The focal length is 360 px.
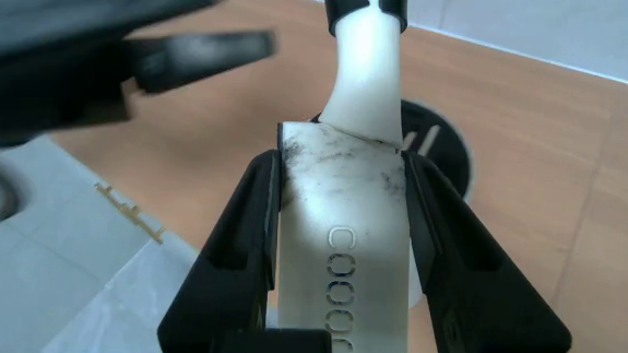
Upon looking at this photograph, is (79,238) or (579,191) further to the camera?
(79,238)

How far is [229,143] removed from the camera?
0.61 metres

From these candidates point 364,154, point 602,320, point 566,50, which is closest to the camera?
point 364,154

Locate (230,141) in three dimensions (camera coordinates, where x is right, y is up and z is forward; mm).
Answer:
(-143, 60, 615)

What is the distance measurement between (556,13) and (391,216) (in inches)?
24.00

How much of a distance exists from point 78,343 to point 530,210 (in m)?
1.45

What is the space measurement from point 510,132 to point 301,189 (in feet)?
1.77

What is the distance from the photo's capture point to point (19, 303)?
3.393 feet

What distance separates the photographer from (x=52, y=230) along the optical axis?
1021 mm

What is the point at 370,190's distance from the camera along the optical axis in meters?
0.13

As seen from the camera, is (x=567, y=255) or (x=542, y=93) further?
(x=542, y=93)

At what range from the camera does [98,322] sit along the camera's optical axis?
1262 millimetres

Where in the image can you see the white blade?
(344, 232)

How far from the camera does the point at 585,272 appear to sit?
0.42 meters

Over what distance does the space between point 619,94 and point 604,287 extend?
0.34 m

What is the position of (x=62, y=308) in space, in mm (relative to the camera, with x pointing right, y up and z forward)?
(-817, -430, 1159)

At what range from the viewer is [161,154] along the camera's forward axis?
0.61 m

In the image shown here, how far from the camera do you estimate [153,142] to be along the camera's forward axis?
634mm
